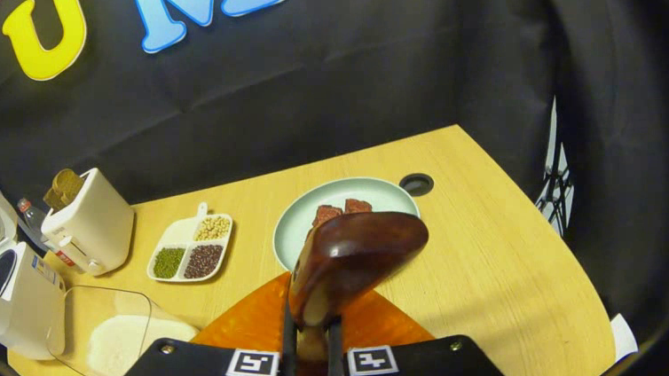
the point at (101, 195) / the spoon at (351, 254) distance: 63.0 cm.
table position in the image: (503, 273)
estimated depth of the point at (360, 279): 7.3 cm.
